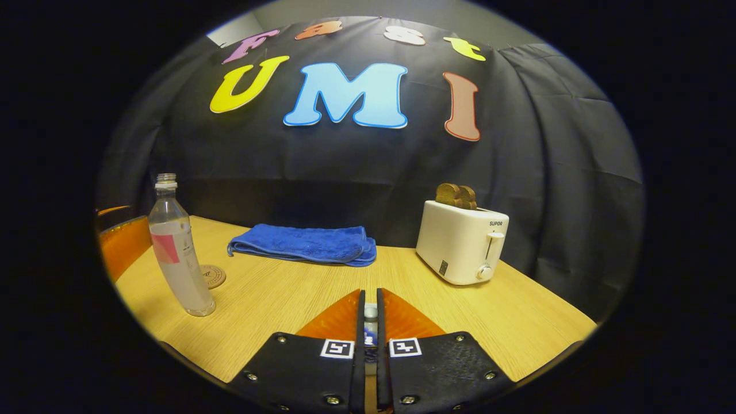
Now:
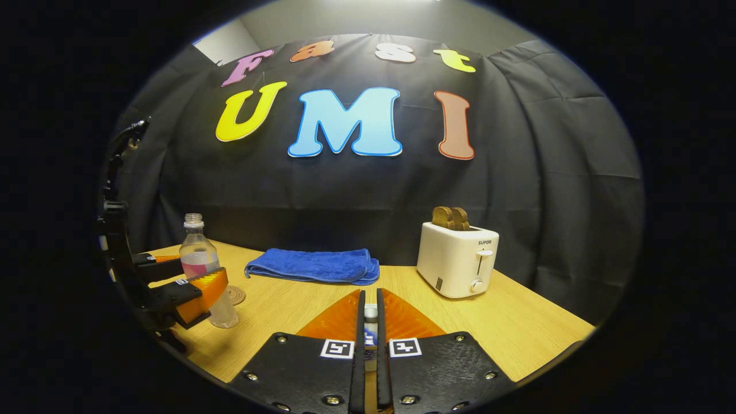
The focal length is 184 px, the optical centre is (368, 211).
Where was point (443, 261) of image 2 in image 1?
[448, 243]
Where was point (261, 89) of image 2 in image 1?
[261, 63]
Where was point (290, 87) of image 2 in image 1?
[292, 61]
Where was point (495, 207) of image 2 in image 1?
[499, 193]
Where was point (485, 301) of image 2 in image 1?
[490, 290]
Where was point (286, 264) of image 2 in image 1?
[274, 240]
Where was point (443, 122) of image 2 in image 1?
[451, 102]
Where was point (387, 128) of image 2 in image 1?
[392, 101]
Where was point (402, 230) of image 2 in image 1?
[401, 209]
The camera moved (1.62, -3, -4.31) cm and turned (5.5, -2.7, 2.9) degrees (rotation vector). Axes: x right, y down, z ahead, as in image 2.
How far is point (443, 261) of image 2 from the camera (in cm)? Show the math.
Match in image 1: (448, 243)
Lens distortion: too large to triangulate
Estimated depth: about 35.1 cm
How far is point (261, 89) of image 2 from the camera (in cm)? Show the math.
Match in image 1: (261, 63)
Lens distortion: too large to triangulate
Estimated depth: about 50.9 cm
